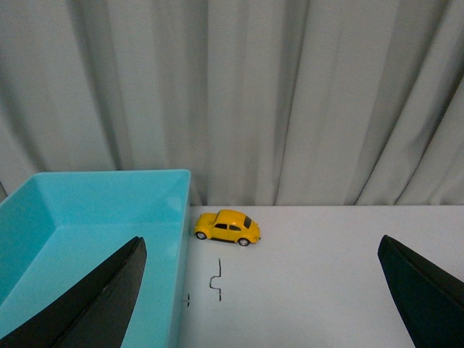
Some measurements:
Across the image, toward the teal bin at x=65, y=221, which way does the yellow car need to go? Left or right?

Left.

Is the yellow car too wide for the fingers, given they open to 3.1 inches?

No.

